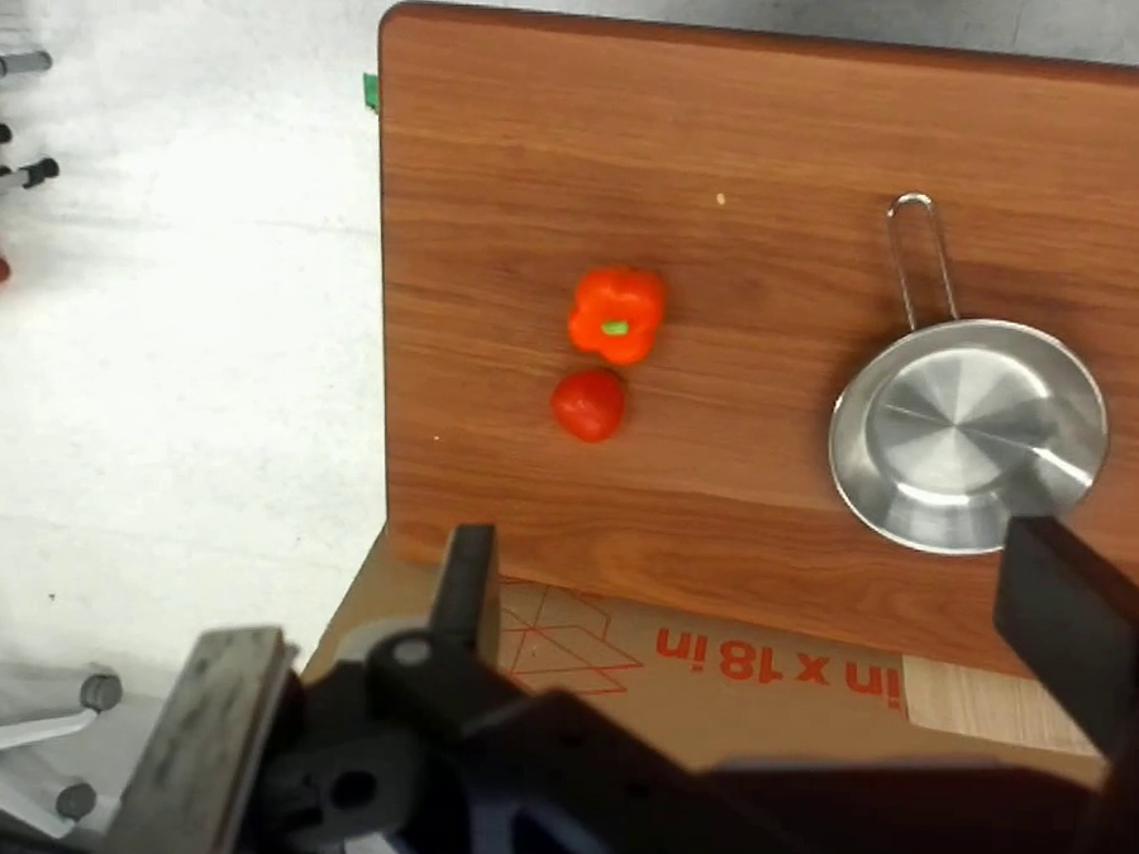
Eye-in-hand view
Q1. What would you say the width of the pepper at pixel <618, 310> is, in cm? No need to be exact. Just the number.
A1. 5

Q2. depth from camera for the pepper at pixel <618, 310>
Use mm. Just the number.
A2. 456

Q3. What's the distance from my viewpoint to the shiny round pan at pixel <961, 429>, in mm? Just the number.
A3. 503

